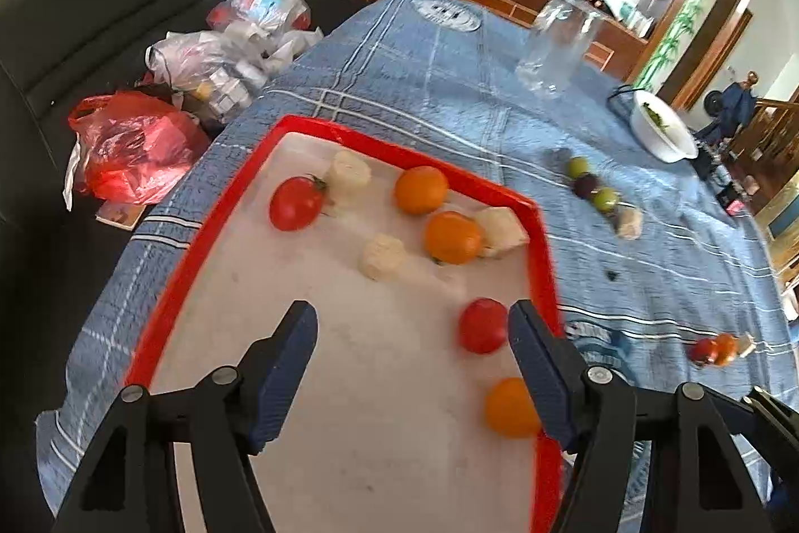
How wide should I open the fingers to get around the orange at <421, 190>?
Just about 3.5 cm.
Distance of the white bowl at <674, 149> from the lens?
The depth is 41.8 cm.
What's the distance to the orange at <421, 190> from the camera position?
Roughly 22.4 cm.
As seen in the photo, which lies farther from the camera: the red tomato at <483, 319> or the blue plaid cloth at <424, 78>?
It would be the blue plaid cloth.
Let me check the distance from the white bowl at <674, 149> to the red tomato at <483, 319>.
Straight line: 46.8 cm.
